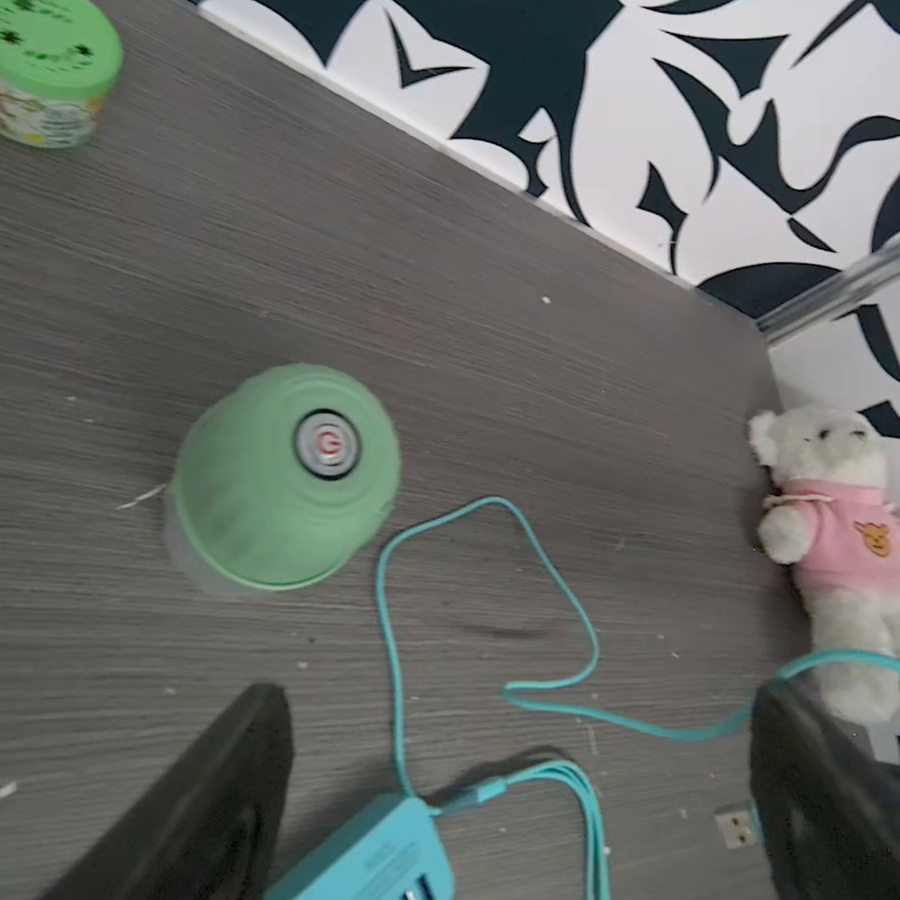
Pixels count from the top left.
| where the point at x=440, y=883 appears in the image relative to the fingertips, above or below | Below. |
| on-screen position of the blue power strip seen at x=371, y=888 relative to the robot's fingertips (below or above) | Below. |
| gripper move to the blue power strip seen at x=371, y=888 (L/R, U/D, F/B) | 62 mm to the left, 235 mm down, 89 mm forward. |
